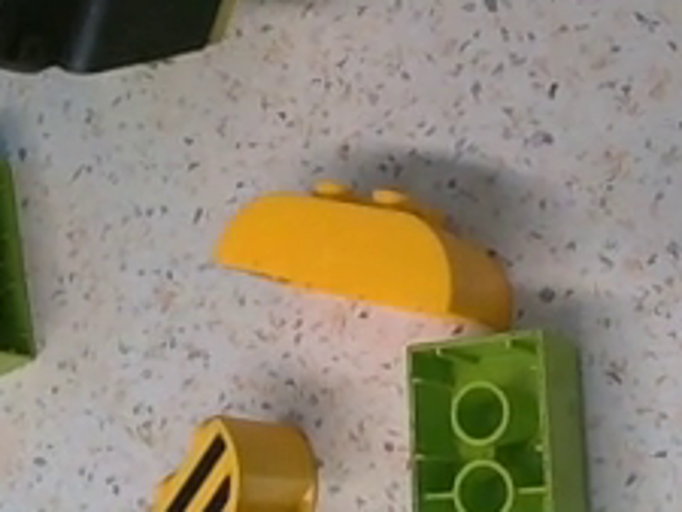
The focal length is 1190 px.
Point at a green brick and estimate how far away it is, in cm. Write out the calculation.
Location: (501, 507)
Opposite edges: (412, 498), (585, 490)
Size in the image = √((585 - 412)² + (498 - 490)²) = 173 px
Real size ≈ 3.6 cm
Distance from the camera = focal length · real size / size in the image = 1190 · 3.6 / 173 = 24.8 cm
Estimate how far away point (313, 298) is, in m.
0.297
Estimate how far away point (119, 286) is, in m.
0.327
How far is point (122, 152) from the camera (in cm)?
33.6
